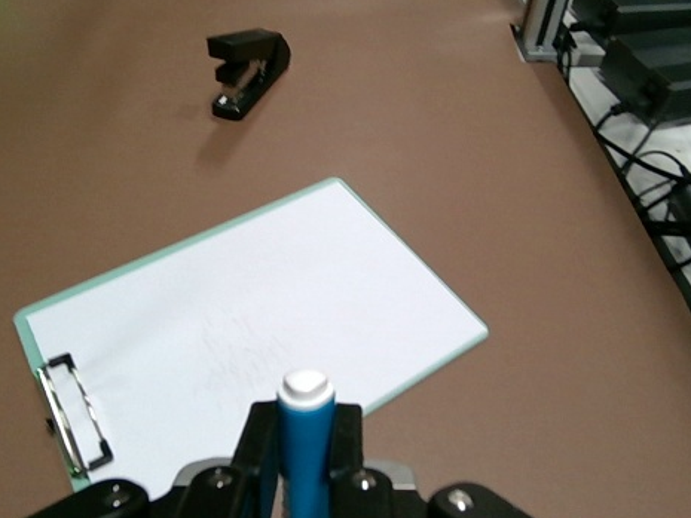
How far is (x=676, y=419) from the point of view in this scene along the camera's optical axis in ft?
1.37

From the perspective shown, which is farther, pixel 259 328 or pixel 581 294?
pixel 581 294

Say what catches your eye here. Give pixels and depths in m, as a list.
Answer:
- marker [306,477]: 0.155 m

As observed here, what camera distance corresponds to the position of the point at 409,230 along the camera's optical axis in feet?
1.75

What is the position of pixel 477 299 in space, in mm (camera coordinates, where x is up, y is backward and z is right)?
(-33, -484, 111)

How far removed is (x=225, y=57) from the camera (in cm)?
58.3

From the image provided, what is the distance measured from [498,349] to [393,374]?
8.8 cm

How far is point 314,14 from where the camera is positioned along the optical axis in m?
0.81

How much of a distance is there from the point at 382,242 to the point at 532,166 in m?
0.20

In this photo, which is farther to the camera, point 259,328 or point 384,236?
point 384,236

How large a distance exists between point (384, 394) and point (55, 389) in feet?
0.76

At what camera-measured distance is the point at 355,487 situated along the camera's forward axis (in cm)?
11.8

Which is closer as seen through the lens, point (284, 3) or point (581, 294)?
point (581, 294)

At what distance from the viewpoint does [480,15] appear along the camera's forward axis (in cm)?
82.1

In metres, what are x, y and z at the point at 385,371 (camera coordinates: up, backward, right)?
(-0.084, -0.434, 0.030)

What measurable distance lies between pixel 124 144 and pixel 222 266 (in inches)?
8.19

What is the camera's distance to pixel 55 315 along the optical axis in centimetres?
45.3

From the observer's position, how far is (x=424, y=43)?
0.76m
